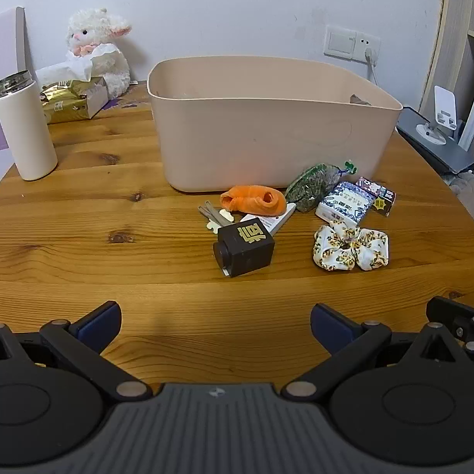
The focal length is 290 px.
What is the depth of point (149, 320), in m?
0.222
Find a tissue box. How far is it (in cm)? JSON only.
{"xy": [73, 95], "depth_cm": 47.4}
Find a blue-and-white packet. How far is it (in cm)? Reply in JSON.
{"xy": [344, 205], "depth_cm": 28.6}
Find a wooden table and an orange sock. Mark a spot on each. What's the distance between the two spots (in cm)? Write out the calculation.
Wooden table: pixel (61, 262), depth ≈ 26.0 cm
Orange sock: pixel (253, 200), depth ≈ 26.8 cm
Offset across the image ≈ 19.9 cm
Depth offset = 26.8 - 26.0 = 0.8 cm
Distance = √(offset across the image² + depth offset²) = √(19.9² + 0.8²) = 19.9 cm
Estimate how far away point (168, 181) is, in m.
0.323
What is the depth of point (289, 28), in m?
0.586
